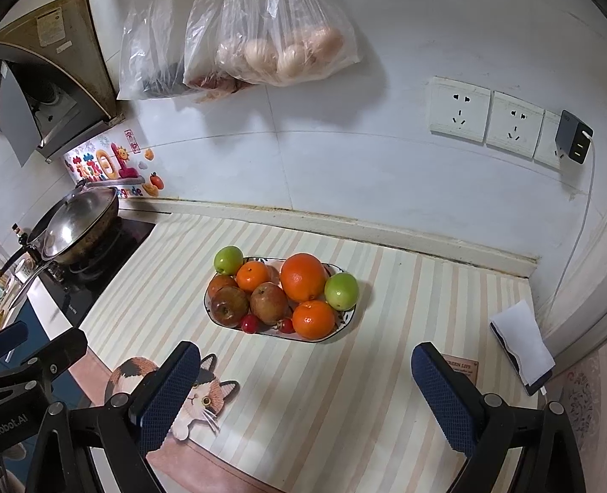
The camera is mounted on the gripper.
[request] Could you check which is nearer to the camera, pixel x=176, y=198 or pixel x=272, y=457? Answer in a sentence.
[reply] Pixel x=272, y=457 is nearer.
[request] What's the z-distance of pixel x=492, y=291 from the camera? Answer in a sentence.
[reply] It's 40.6 centimeters away.
[request] In terms of distance from the camera, does pixel x=431, y=284 exceed pixel x=238, y=52? (Y/N)
[reply] Y
